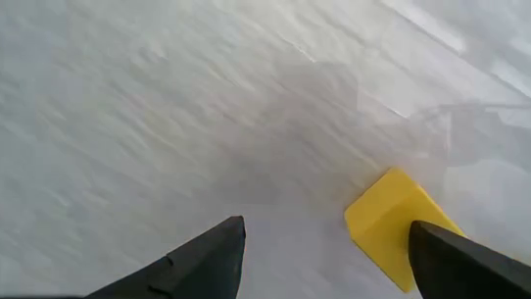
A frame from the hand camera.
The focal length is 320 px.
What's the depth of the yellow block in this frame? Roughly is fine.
That's 11 centimetres.
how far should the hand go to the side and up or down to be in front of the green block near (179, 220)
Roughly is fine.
No green block in view, so I can't say.
